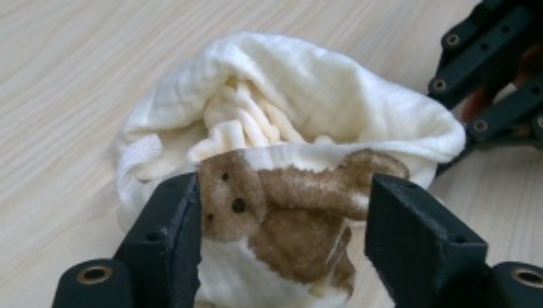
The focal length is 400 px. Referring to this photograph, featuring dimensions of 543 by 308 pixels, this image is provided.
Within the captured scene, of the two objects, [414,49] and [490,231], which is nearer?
[490,231]

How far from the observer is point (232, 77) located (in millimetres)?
172

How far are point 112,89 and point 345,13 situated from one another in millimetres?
182

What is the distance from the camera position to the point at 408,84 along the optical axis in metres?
0.269

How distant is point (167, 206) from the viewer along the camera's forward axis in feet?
0.275

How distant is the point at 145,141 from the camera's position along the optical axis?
0.615 ft

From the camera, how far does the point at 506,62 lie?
7.70 inches

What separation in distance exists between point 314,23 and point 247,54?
0.145 metres

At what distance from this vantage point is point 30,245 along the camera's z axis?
162 mm

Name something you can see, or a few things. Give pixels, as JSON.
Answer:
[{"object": "bunched cloth", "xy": [293, 143]}]

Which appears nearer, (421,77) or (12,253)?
(12,253)

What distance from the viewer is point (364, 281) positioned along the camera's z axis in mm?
176

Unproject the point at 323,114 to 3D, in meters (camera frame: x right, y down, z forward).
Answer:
(0.021, -0.016, 0.167)

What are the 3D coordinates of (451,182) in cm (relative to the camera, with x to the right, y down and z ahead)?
(9.6, 1.6, 22.0)

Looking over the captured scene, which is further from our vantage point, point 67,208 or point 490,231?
point 490,231

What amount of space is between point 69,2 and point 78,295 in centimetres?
26.9

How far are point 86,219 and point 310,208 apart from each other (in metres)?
0.104

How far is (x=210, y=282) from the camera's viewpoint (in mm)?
131
